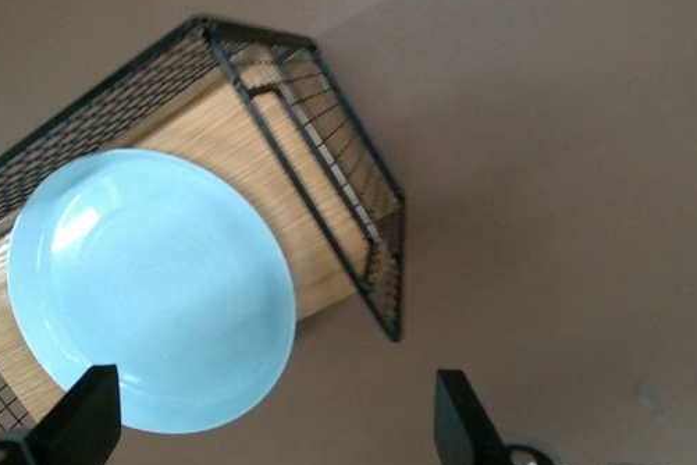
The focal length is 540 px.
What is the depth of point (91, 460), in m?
0.13
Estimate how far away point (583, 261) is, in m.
0.46
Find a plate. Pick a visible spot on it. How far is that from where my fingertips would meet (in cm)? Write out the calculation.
Where the fingertips would meet: at (283, 382), depth ≈ 16.4 cm
Plate: at (143, 268), depth ≈ 33.5 cm
Forward = object depth - fingertip depth = 33.5 - 16.4 = 17.1 cm
Right of the fingertips ≈ -9.8 cm
Down from the fingertips ≈ -0.9 cm
Distance = sqrt(forward^2 + right^2 + down^2) = sqrt(17.1^2 + (-9.8)^2 + (-0.9)^2) = 19.7 cm
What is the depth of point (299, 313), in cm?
33.5
